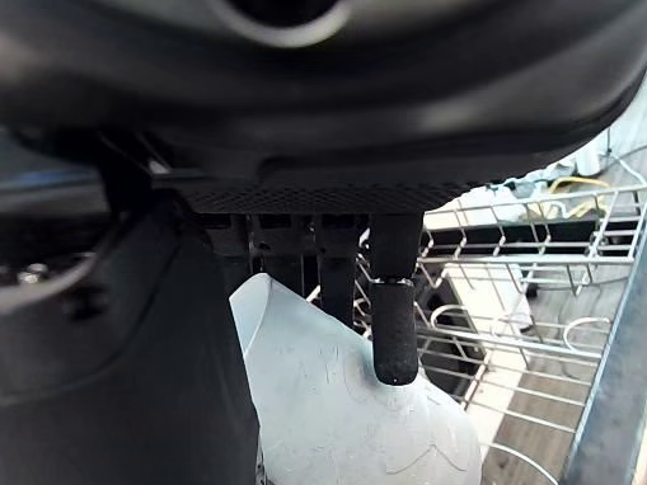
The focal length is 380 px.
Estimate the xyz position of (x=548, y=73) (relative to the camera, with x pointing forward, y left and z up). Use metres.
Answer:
(0.052, -0.030, 0.023)

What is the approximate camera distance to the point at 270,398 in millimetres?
112

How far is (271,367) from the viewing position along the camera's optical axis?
0.11 metres

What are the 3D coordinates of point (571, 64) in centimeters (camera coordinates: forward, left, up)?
(5.1, -3.3, 2.4)

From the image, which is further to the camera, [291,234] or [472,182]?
[291,234]

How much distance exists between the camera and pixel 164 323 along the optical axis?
51 mm

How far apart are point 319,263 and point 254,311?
0.154ft

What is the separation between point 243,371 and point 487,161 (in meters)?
0.06

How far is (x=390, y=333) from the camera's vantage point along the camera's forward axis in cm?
13.6

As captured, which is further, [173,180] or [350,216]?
[350,216]

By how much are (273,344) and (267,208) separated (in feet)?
0.15

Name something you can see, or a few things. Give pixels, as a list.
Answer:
- mug [352, 436]

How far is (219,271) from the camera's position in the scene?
2.63 inches

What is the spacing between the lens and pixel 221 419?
6.4cm

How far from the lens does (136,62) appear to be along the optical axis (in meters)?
0.04

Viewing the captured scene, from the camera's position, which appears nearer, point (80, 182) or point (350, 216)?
point (80, 182)

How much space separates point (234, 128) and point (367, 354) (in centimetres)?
10.8

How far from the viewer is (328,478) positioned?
12.3 centimetres
